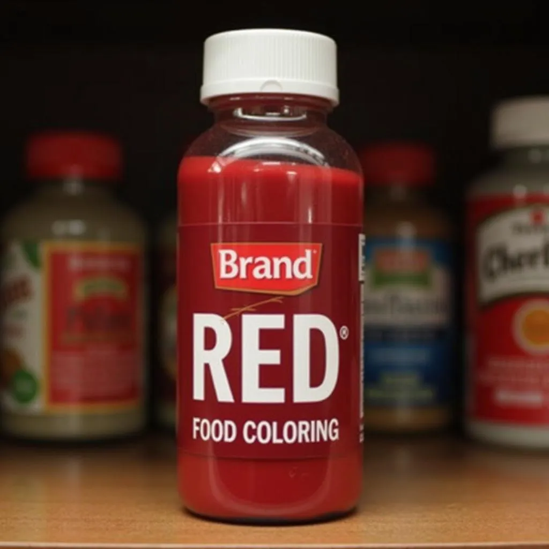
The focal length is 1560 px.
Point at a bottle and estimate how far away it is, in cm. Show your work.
Location: (269, 287)
Opposite edges: (269, 29), (269, 521)
Apparent size = 521 − 29 = 492 px
True size ≈ 14.0 cm
Depth = focal length × true size ÷ apparent size = 1560 × 14.0 ÷ 492 = 44.4 cm
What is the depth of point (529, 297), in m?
0.567
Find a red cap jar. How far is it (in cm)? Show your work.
Location: (406, 294)
Opposite edges: (401, 142), (410, 430)
Apparent size = √((410 − 401)² + (430 − 142)²) = 288 px
True size ≈ 11.0 cm
Depth = focal length × true size ÷ apparent size = 1560 × 11.0 ÷ 288 = 59.6 cm
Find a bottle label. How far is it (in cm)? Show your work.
Location: (268, 340)
Opposite edges: (268, 225), (270, 457)
Apparent size = √((270 − 268)² + (457 − 225)²) = 232 px
True size ≈ 6.6 cm
Depth = focal length × true size ÷ apparent size = 1560 × 6.6 ÷ 232 = 44.4 cm
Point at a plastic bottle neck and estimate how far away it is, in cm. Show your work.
Location: (270, 111)
Opposite edges: (209, 108), (328, 112)
Apparent size = √((328 − 209)² + (112 − 108)²) = 119 px
True size ≈ 3.5 cm
Depth = focal length × true size ÷ apparent size = 1560 × 3.5 ÷ 119 = 45.9 cm
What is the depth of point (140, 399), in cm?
58.4
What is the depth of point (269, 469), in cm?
43.6
